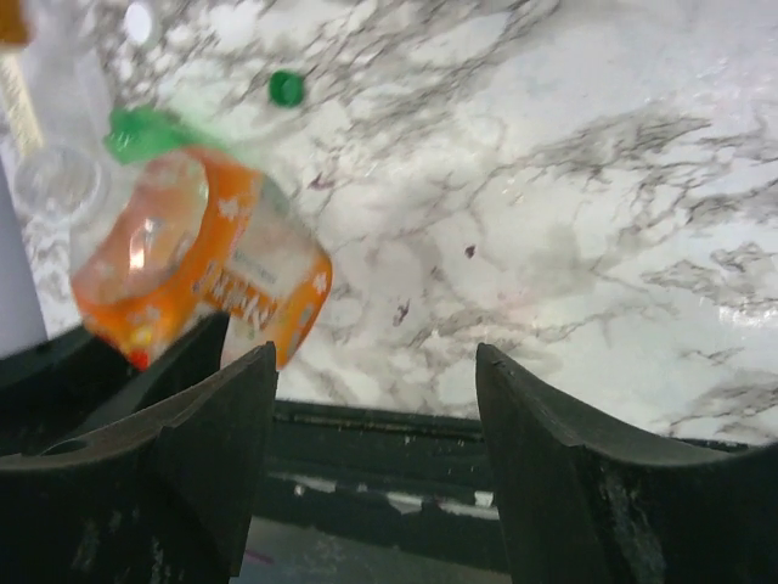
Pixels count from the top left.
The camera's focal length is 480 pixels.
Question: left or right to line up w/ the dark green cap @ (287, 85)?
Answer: left

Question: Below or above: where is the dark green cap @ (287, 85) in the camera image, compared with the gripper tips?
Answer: The dark green cap @ (287, 85) appears above the gripper tips in the camera image.

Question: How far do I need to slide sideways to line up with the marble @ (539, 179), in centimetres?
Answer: About 11.0 centimetres to the right.

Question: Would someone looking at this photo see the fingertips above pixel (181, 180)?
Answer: Nope.

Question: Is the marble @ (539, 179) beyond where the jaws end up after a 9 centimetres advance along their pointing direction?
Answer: Yep.

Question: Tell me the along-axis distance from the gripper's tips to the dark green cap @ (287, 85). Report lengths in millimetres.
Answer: Looks like 314 millimetres.

